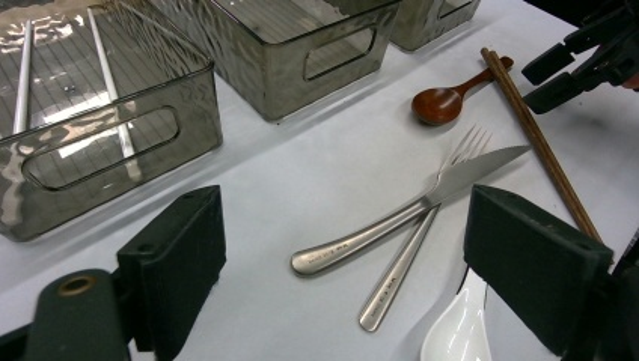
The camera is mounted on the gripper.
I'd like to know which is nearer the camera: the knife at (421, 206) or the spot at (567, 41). the knife at (421, 206)
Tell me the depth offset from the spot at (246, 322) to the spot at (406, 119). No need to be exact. about 0.12 m
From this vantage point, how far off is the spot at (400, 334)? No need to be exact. about 0.20 m
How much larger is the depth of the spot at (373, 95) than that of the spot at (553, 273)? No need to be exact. about 0.26 m
